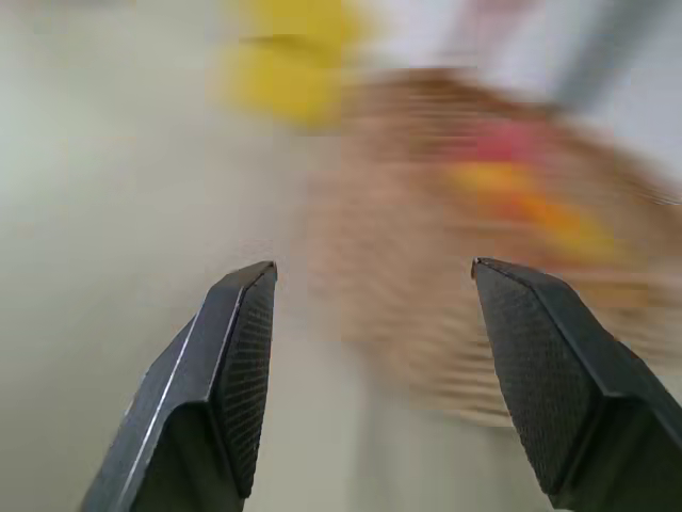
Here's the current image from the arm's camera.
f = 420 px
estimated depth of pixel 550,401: 6.8 centimeters.
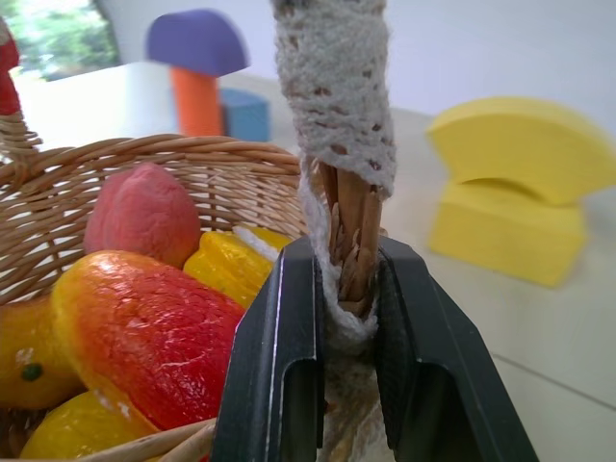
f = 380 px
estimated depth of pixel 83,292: 13.2 centimeters.
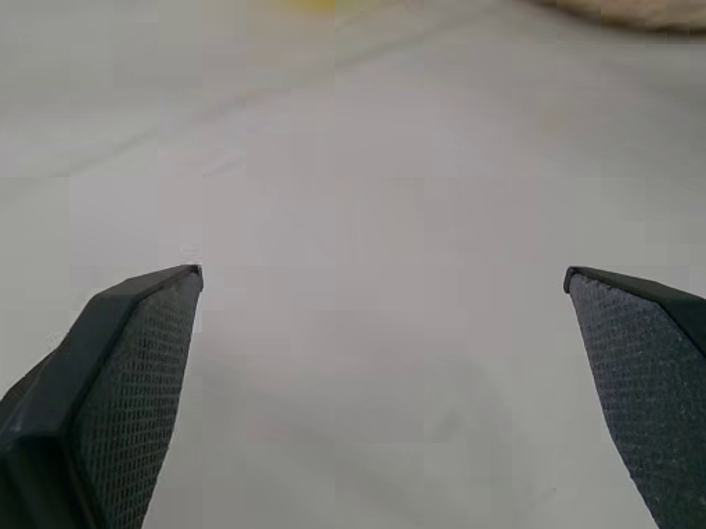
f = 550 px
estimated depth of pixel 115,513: 6.7 centimeters.
